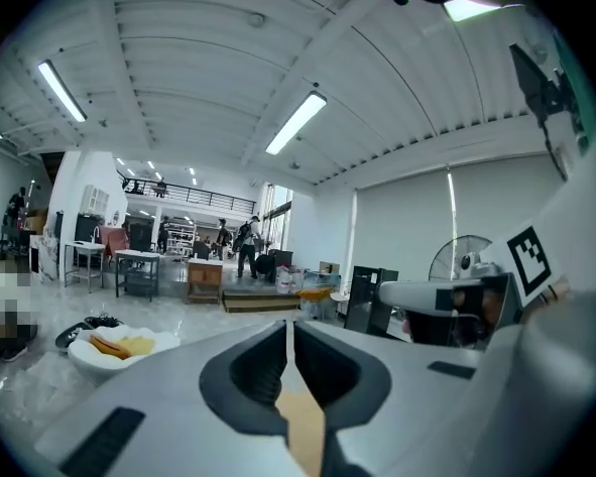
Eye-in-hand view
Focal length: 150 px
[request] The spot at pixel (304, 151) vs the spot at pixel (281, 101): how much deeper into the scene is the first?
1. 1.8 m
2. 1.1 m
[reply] 2. 1.1 m
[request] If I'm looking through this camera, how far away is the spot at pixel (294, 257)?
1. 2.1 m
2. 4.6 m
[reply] 2. 4.6 m
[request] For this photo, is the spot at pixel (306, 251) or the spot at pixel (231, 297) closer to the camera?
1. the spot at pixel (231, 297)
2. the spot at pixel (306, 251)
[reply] 1. the spot at pixel (231, 297)
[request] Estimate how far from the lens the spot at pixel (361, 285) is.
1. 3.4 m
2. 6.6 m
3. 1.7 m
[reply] 3. 1.7 m
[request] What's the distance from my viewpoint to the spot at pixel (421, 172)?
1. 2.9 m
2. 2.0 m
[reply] 2. 2.0 m
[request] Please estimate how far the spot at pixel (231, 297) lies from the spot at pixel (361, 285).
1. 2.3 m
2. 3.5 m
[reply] 1. 2.3 m
